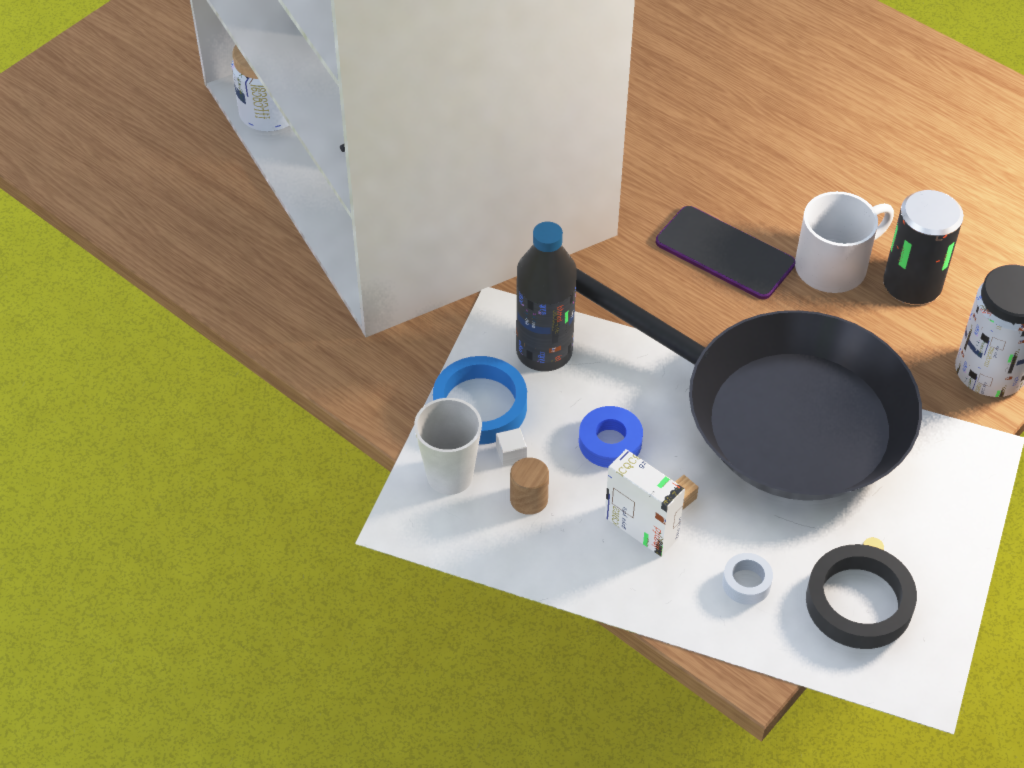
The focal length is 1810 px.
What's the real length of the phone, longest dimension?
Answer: 0.5 feet
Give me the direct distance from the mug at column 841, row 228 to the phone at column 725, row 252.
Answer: 0.4 feet
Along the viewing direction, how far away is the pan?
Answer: 6.3 feet
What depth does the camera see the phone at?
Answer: 6.7 feet
